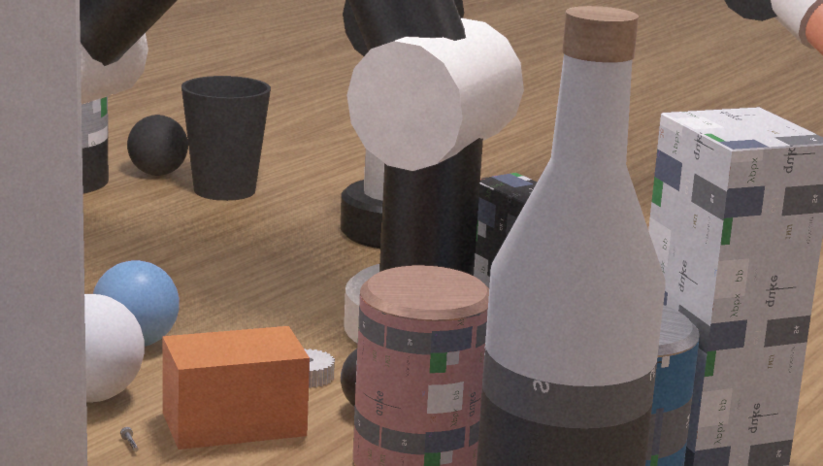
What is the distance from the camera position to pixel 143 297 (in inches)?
40.42

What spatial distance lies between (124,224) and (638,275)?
68.8 centimetres

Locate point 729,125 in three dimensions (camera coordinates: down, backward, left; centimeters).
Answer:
(-5.7, -86.1, -17.0)

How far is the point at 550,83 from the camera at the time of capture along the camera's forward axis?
178.9 cm

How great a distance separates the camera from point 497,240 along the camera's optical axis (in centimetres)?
111.6

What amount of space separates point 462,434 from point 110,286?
27.6 centimetres

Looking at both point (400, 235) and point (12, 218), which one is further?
point (400, 235)

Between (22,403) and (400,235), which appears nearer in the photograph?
(22,403)

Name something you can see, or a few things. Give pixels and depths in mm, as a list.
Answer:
- ball (143, 296): 1027 mm
- can (419, 367): 861 mm

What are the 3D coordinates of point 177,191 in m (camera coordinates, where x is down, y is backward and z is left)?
(-0.035, -1.365, 0.199)

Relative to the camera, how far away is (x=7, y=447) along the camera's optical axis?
31.23 inches

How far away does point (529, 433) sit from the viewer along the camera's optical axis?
690 millimetres

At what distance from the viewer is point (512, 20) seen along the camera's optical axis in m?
2.098

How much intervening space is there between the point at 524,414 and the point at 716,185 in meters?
0.209

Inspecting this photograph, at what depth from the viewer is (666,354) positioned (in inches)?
32.43

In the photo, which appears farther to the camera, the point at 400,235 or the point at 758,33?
the point at 758,33

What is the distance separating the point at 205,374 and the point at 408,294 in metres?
0.131

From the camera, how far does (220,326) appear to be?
109.7 centimetres
